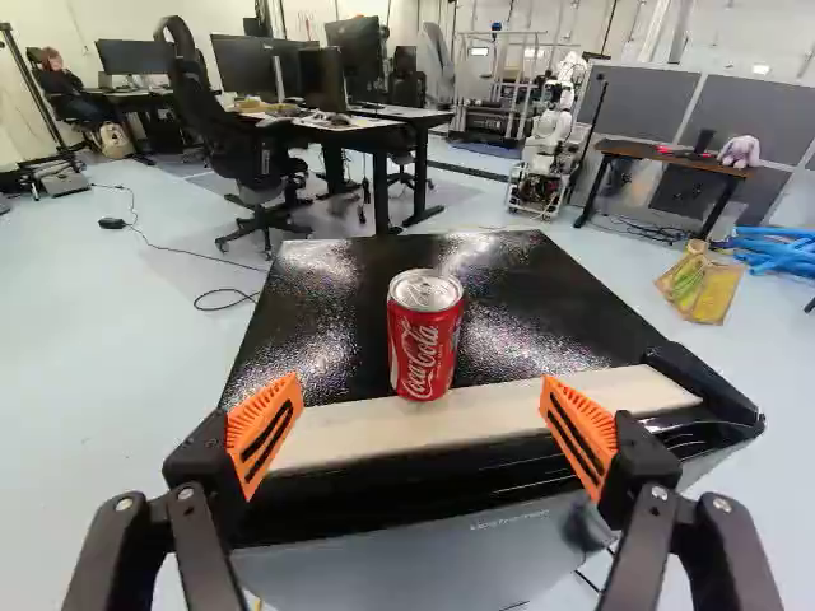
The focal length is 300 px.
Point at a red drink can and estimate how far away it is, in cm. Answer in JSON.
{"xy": [425, 341], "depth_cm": 22.0}
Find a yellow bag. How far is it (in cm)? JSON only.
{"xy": [699, 285], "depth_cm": 167.1}
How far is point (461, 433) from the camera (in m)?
0.245
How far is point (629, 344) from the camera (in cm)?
34.0
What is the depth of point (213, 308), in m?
1.579
